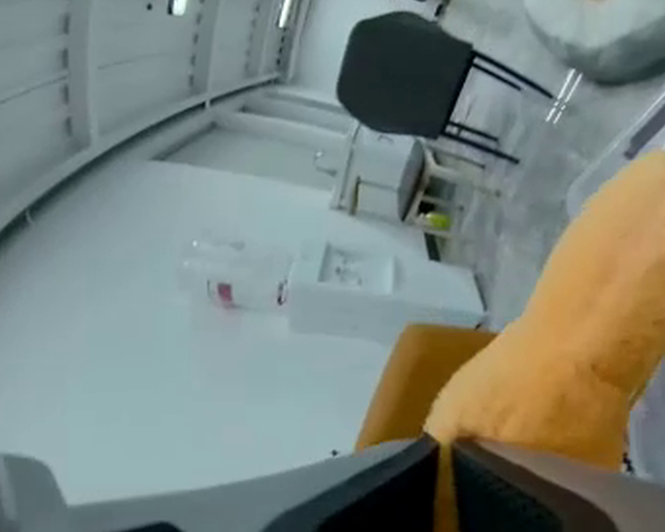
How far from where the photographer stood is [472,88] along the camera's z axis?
1958mm

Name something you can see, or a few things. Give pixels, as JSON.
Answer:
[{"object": "orange pillow", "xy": [617, 317]}]

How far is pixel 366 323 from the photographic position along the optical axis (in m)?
1.268

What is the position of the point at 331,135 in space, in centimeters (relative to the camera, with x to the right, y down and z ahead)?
(-7.5, -161.7, 371.0)

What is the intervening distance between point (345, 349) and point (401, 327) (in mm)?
266

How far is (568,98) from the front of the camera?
83.8 centimetres

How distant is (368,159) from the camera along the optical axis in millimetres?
2015

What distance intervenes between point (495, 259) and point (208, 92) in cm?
412.2

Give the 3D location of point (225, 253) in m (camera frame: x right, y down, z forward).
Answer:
(-0.445, -0.055, 1.296)

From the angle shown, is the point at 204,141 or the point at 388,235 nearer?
the point at 388,235

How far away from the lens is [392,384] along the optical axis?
58.6 cm

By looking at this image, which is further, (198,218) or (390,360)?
(198,218)

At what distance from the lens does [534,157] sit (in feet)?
3.336

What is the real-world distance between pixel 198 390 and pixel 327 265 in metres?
0.687

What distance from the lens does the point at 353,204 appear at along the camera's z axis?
163.2 centimetres

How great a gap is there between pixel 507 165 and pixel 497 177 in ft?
0.281

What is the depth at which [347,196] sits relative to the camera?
217.8 centimetres

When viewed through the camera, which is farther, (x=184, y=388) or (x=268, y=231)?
(x=268, y=231)
